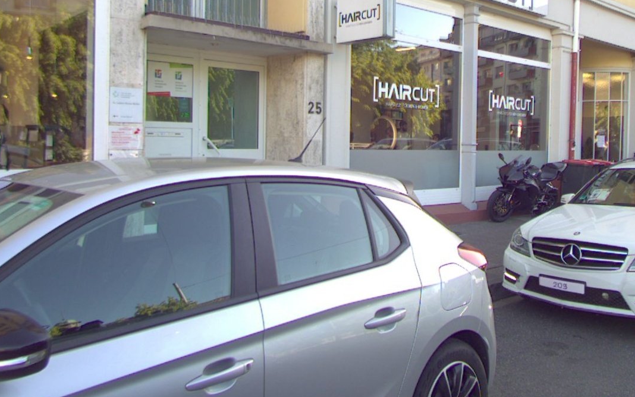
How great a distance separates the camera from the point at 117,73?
610 centimetres

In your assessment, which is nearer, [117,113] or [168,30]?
[117,113]

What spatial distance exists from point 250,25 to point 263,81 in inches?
30.0

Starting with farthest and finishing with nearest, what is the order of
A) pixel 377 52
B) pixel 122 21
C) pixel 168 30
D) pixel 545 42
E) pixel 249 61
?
pixel 377 52
pixel 545 42
pixel 249 61
pixel 168 30
pixel 122 21

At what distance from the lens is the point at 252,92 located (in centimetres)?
863

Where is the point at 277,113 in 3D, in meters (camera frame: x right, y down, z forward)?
(-0.55, -1.14, 8.11)

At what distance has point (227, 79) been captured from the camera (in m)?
9.19

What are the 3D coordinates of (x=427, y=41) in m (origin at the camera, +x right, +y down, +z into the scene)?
(1.78, -2.44, 9.31)

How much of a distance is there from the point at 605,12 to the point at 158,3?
395 inches

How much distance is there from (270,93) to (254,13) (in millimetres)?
1207

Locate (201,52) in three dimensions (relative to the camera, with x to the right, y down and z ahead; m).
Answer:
(-1.51, -1.83, 7.59)

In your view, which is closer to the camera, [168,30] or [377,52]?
[168,30]

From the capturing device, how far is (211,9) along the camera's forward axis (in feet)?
25.2

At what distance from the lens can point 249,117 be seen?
8664 mm

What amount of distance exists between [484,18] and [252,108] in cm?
461

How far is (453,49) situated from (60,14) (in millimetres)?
6151

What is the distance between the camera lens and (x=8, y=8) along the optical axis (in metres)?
9.62

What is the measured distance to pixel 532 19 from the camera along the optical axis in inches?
440

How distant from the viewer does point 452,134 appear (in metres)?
10.0

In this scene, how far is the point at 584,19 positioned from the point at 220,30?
8.92 meters

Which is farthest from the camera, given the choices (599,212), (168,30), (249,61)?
(249,61)

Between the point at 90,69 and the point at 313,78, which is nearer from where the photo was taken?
the point at 90,69

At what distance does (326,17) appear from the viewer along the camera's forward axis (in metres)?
7.78
